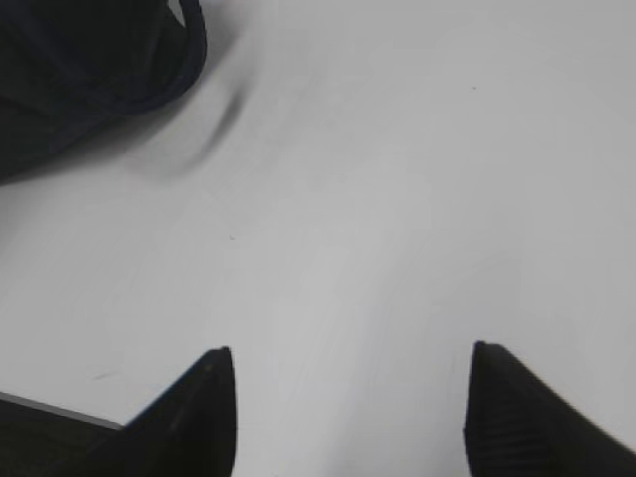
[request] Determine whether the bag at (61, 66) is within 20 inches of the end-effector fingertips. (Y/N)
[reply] Y.
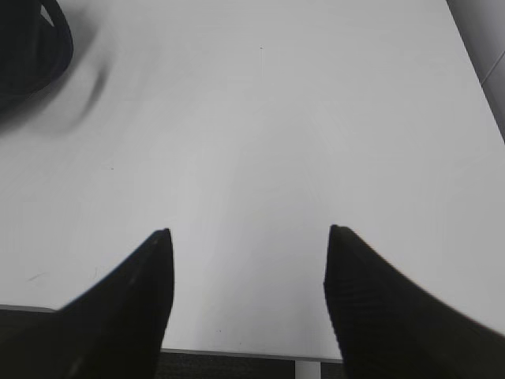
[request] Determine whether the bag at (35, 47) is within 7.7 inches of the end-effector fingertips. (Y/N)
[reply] N.
